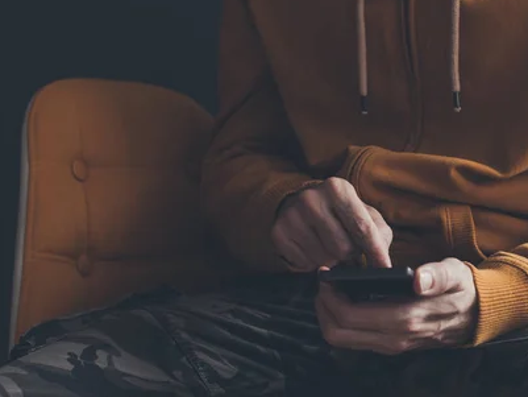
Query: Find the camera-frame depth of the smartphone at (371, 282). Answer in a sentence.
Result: The distance from the camera to the smartphone at (371, 282) is 121.9 centimeters.
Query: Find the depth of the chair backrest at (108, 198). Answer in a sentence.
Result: The distance from the camera to the chair backrest at (108, 198) is 160.8 centimeters.
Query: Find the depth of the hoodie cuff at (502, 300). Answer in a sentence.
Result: The distance from the camera to the hoodie cuff at (502, 300) is 127.2 centimeters.
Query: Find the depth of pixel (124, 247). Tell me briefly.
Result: The distance from the camera to pixel (124, 247) is 161.9 centimeters.
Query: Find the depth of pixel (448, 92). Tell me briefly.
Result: The distance from the camera to pixel (448, 92) is 146.2 centimeters.
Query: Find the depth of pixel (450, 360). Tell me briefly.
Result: The distance from the camera to pixel (450, 360) is 131.3 centimeters.
